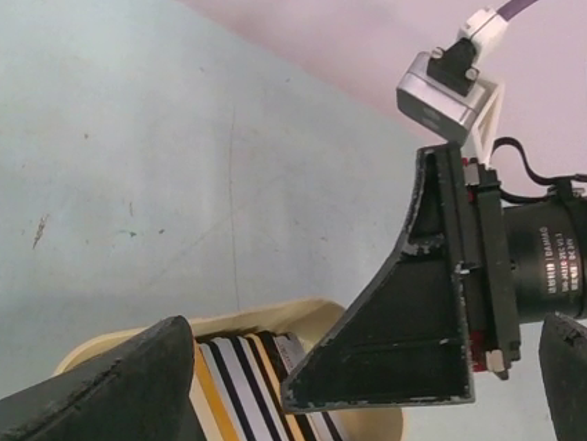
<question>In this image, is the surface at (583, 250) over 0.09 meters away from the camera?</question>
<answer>yes</answer>
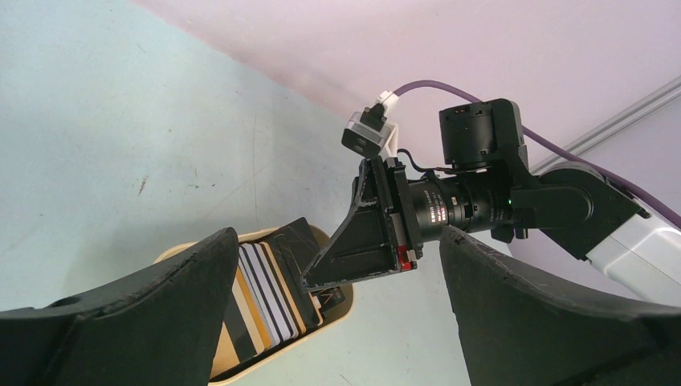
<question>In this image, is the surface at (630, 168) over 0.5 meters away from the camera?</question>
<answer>yes</answer>
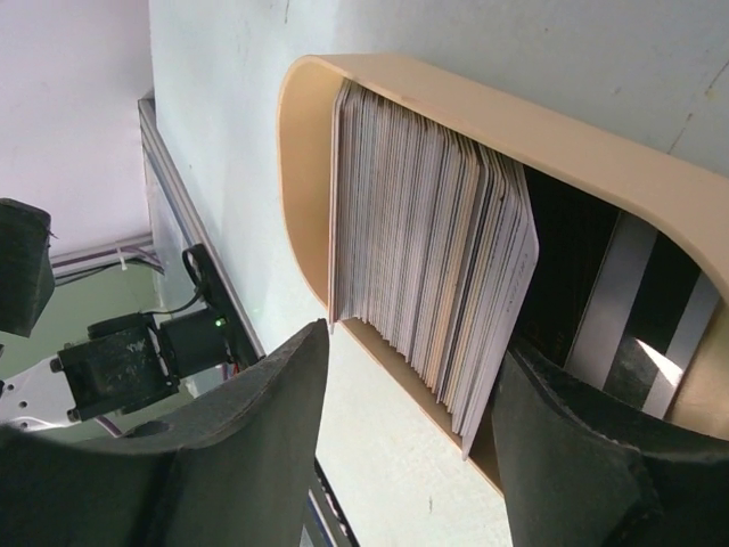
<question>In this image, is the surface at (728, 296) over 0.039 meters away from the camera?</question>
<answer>yes</answer>
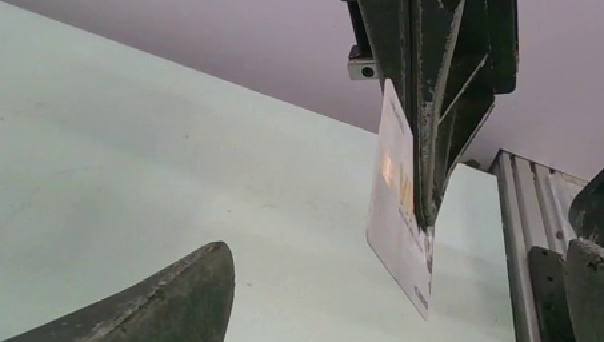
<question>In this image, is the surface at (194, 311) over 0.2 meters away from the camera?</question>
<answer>no</answer>
